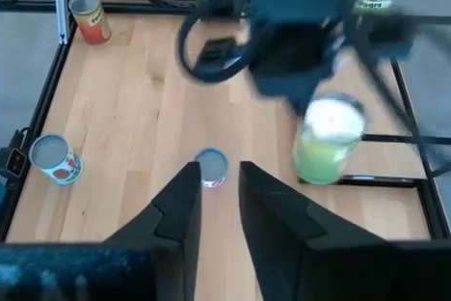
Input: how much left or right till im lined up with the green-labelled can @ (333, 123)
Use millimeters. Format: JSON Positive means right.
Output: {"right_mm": 147}
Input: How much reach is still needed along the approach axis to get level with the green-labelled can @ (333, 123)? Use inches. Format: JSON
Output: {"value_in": 8.7}
